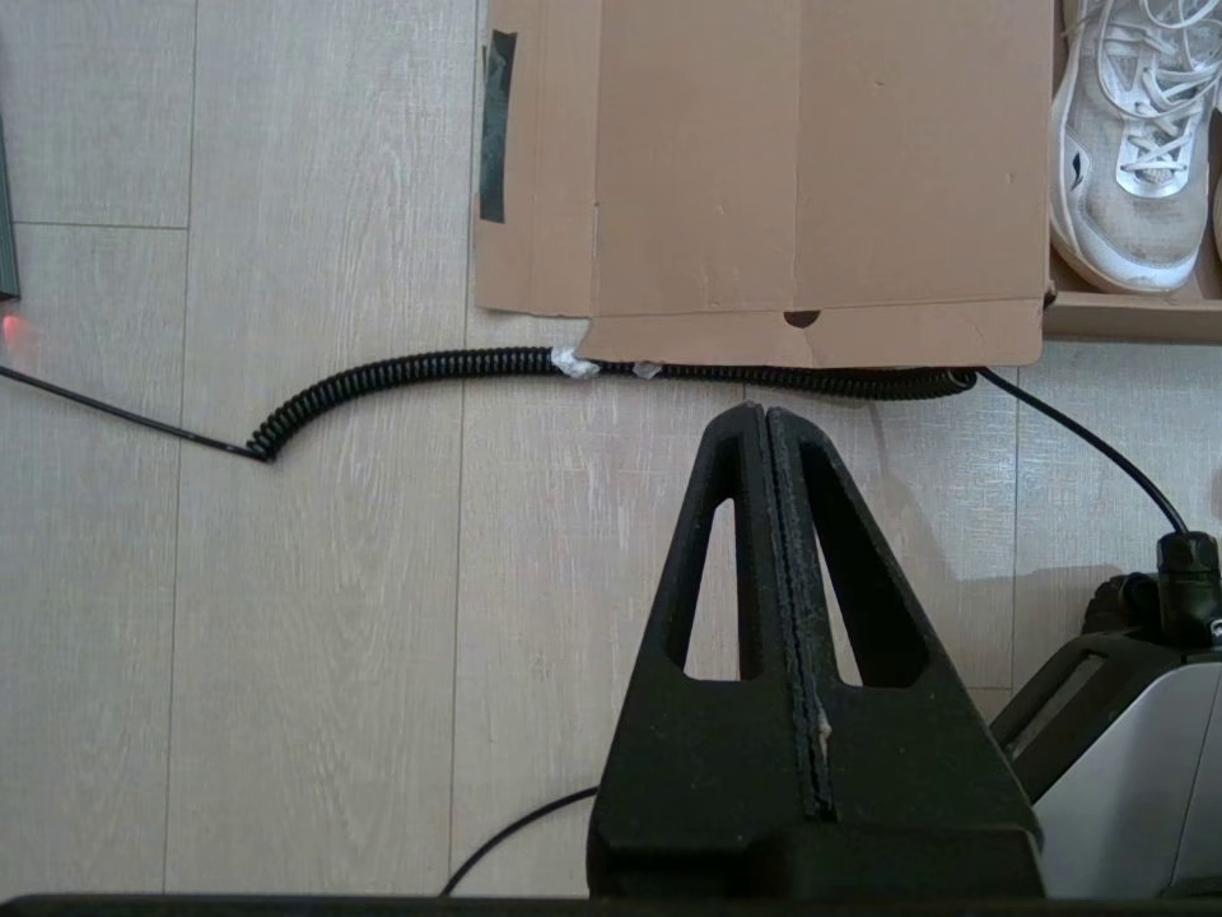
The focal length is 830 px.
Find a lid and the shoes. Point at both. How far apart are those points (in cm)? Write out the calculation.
Lid: pixel (817, 166), depth ≈ 56.1 cm
Shoes: pixel (1160, 204), depth ≈ 56.6 cm
Gap across the image ≈ 24.1 cm
Depth gap = 56.6 − 56.1 = 0.5 cm
Distance = √(gap across the image² + depth gap²) = √(24.1² + 0.5²) = 24.1 cm
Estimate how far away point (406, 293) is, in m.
0.616
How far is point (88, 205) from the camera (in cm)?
61.1
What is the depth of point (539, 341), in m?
0.618
